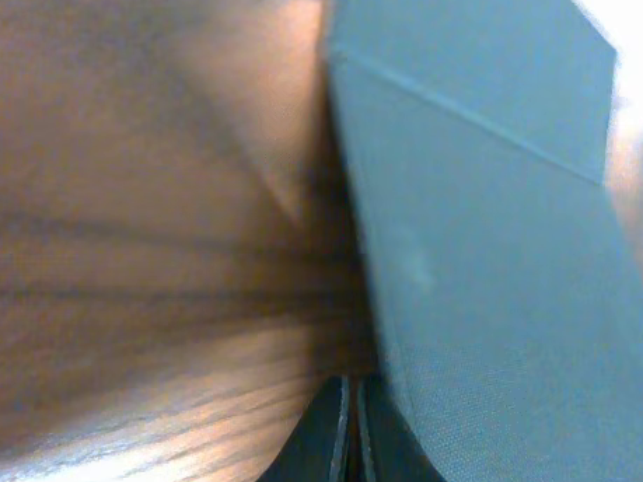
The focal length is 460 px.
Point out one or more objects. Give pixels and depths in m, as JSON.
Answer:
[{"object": "lid", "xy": [488, 237], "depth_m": 0.154}]

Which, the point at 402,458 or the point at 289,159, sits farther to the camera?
the point at 289,159

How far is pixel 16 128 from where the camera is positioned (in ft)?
0.27

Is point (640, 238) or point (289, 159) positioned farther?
point (640, 238)

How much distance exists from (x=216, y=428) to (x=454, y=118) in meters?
0.12

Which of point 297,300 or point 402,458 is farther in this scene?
point 297,300

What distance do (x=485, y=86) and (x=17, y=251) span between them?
0.15 m

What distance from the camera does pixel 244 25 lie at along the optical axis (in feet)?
0.35

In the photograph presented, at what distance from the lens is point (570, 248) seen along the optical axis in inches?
7.71

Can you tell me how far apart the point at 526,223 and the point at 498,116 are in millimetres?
43

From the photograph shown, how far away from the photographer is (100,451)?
0.314 ft

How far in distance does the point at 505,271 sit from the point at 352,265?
5.9 cm

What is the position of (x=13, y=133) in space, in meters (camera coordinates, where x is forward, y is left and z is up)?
(0.082, 0.053, 0.019)

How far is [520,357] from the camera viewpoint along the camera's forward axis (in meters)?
0.15

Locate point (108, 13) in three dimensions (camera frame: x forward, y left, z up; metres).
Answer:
(0.089, 0.041, 0.044)

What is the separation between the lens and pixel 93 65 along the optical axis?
0.09m

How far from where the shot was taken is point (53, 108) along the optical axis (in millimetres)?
85

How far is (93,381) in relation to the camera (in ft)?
0.31
